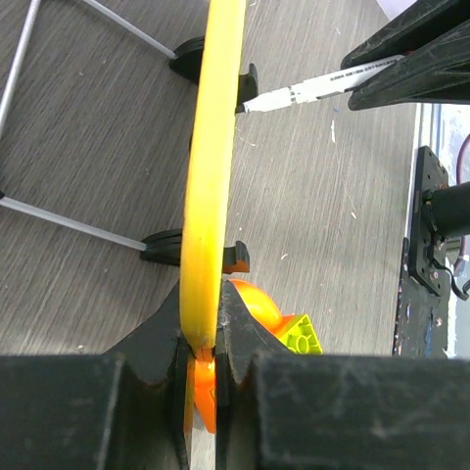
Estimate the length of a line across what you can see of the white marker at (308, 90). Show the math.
Actual size ≈ 6.3 cm
Endpoints: (244, 109), (382, 70)
Size in the image = √((382 - 244)² + (109 - 70)²) = 143 px
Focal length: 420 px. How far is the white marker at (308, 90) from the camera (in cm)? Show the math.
Depth = focal length × actual size / size in the image = 420 × 6.3 / 143 = 18.5 cm
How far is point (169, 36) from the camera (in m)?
0.32
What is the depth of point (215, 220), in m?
0.07
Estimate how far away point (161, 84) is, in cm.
30.0
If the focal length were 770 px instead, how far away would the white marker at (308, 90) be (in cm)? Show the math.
Depth = focal length × actual size / size in the image = 770 × 6.3 / 143 = 33.9 cm
